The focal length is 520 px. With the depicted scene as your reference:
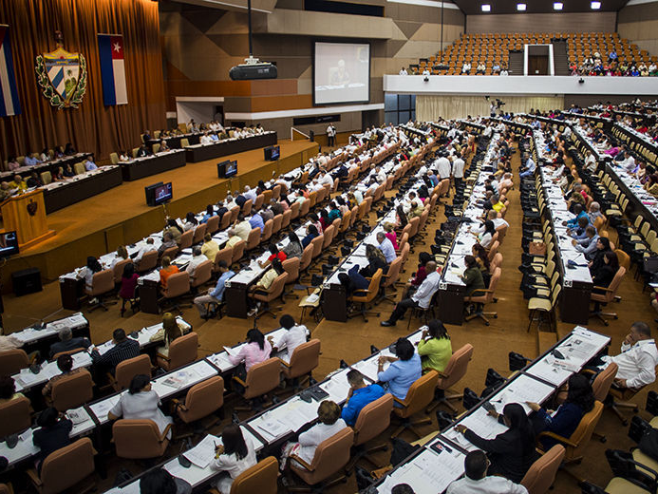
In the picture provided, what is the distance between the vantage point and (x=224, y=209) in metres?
14.3

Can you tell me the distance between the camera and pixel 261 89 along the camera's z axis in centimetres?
2822

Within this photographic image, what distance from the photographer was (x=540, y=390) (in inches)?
213

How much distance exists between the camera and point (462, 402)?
638 cm

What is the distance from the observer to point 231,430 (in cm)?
465

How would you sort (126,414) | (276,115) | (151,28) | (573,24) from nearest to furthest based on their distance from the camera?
(126,414), (151,28), (276,115), (573,24)

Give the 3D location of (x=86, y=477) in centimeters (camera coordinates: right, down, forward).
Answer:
(-252, 241, 569)

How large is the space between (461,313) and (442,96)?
2743 centimetres

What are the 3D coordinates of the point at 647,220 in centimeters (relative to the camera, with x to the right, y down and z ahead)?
(706, -58, 1098)

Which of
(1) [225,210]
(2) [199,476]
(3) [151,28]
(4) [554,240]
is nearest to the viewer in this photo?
(2) [199,476]

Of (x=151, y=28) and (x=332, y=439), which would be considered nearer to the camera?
(x=332, y=439)

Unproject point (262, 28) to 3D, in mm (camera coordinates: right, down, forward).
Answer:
(-3328, -11087, 26866)

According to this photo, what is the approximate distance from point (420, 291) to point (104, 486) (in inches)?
202

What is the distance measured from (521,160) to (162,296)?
1604cm

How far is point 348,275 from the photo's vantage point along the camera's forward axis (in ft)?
29.7

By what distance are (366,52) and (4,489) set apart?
31712mm

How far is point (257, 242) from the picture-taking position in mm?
12412

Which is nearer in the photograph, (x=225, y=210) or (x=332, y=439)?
(x=332, y=439)

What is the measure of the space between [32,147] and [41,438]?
53.6 feet

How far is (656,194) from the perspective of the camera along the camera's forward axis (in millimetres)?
12722

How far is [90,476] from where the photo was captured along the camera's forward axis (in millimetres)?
5913

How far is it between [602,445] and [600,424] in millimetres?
384

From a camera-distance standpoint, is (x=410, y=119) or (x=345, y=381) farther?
(x=410, y=119)
